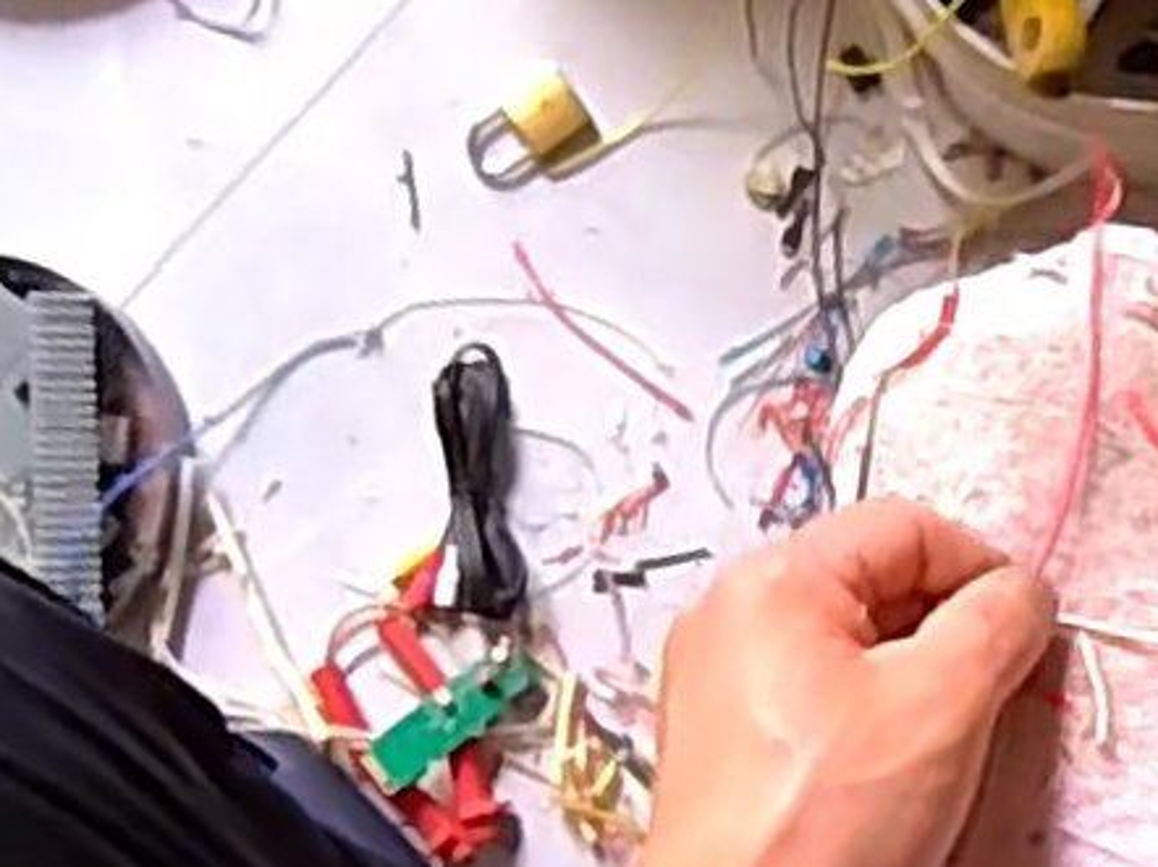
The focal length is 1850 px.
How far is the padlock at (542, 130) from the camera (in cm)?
86.5
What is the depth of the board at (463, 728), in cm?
81.9
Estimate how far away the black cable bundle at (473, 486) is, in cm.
83.8
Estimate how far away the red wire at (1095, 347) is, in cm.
48.5
